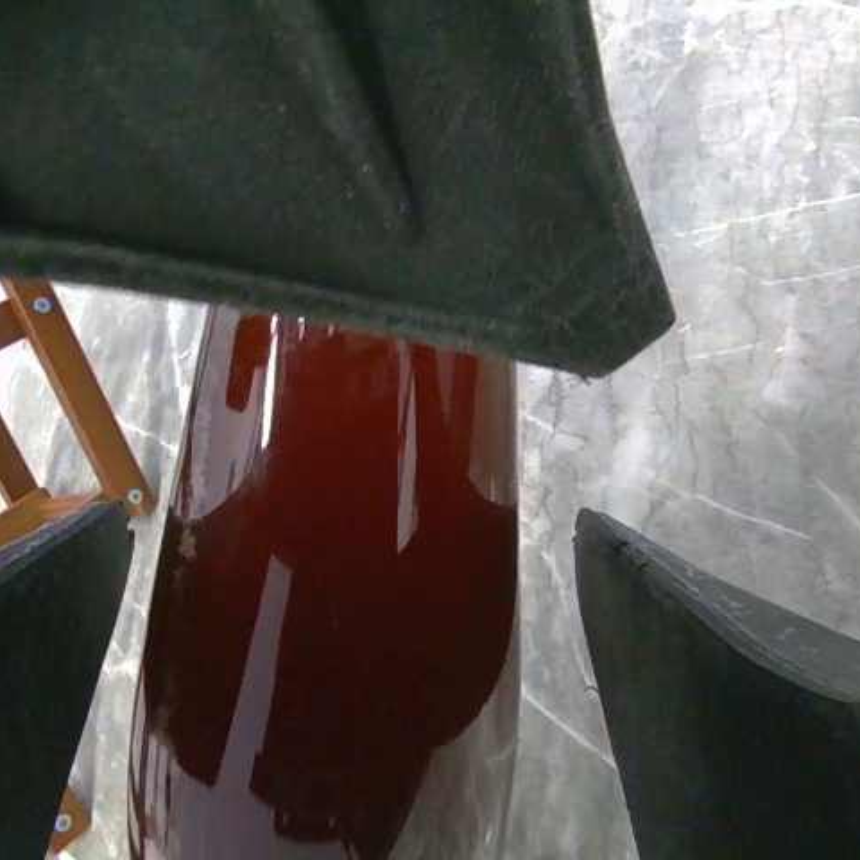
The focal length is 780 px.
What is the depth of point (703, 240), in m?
0.239
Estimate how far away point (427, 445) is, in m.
0.115
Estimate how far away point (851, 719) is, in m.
0.062
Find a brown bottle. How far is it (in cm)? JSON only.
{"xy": [323, 733], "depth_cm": 11.0}
